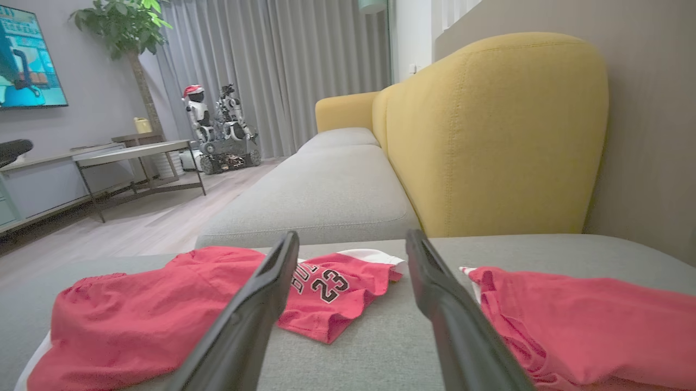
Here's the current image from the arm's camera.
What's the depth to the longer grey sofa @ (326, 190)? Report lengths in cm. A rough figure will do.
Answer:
74
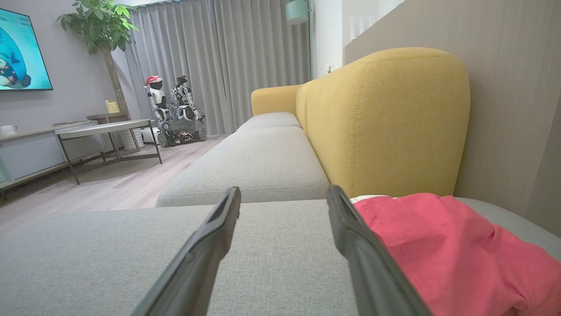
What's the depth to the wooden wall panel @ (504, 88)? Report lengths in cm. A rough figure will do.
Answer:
44
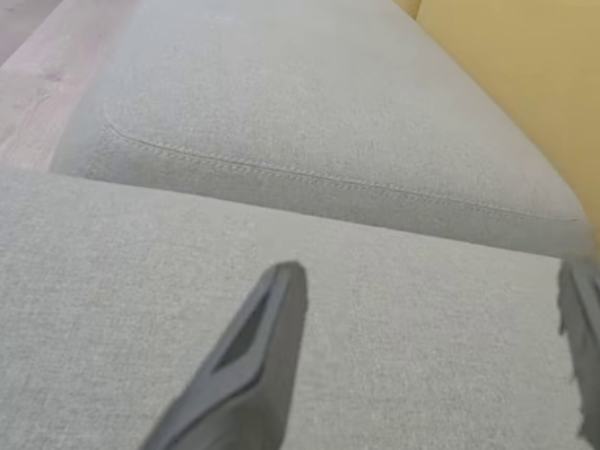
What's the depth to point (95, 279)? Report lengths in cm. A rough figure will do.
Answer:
33
